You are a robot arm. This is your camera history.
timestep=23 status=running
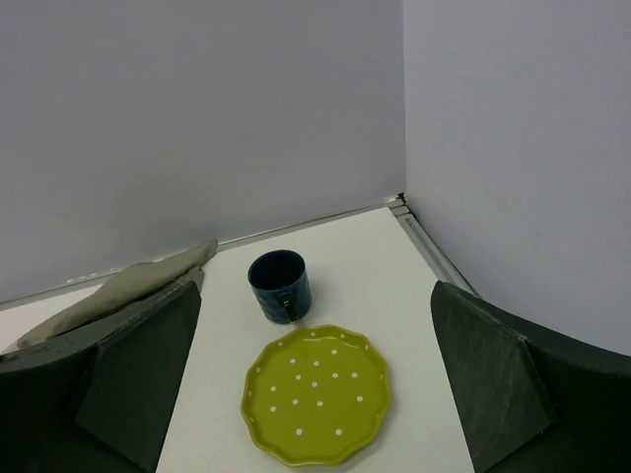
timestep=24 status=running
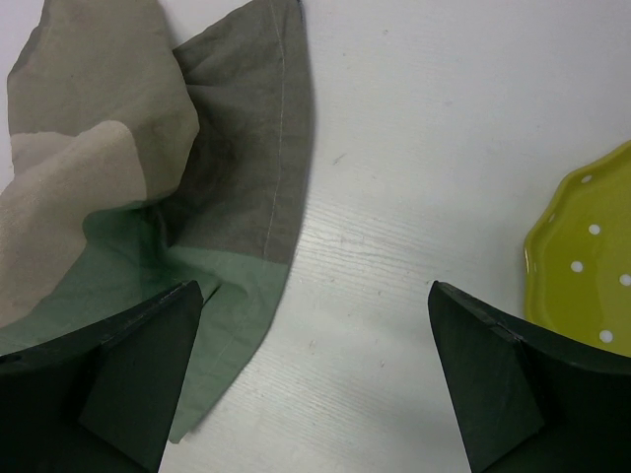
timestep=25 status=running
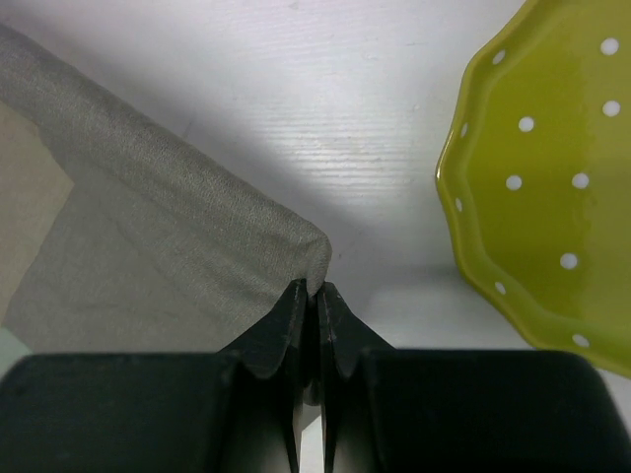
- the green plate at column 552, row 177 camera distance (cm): 18.6
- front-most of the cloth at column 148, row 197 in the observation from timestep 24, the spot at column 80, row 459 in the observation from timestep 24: spot at column 80, row 459 in the observation from timestep 24
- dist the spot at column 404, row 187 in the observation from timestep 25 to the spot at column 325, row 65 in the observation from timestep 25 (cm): 7.9
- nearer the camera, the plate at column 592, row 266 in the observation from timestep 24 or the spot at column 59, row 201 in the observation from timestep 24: spot at column 59, row 201 in the observation from timestep 24
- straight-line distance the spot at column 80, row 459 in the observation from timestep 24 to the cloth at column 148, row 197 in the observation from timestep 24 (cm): 19.7
